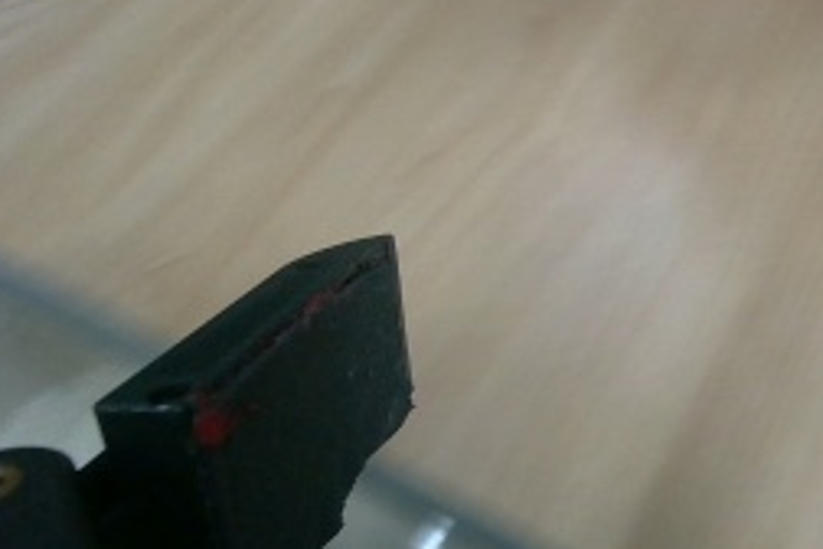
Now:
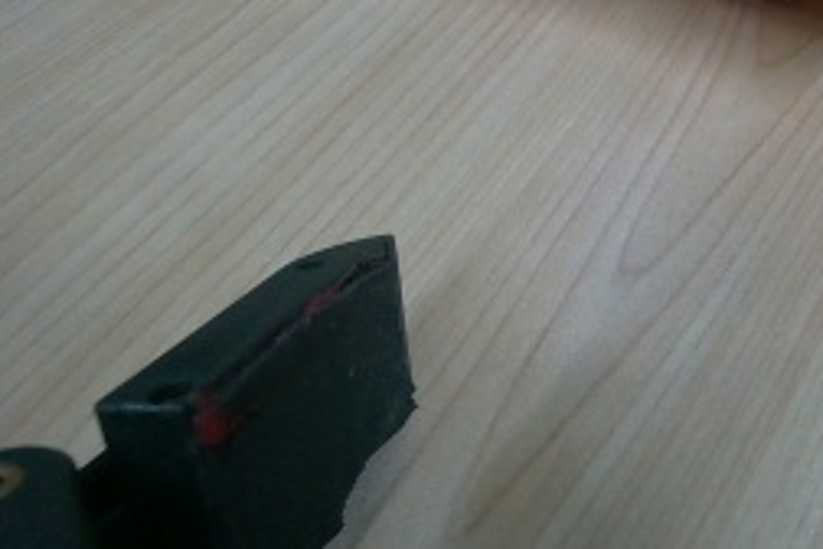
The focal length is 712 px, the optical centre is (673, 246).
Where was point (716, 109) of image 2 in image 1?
out of view
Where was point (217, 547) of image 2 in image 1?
on the gripper
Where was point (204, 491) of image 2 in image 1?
on the gripper
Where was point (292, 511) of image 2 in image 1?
on the gripper
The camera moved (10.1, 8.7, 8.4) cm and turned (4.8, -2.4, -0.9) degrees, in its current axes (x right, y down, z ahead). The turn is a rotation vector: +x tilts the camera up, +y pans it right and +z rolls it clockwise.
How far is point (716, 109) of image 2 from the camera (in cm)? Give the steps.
In image 1: out of view, so can't triangulate
Depth ≈ 14.8 cm
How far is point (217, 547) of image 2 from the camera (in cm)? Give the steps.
In image 1: it moves with the camera, so can't triangulate
Depth ≈ 6.0 cm
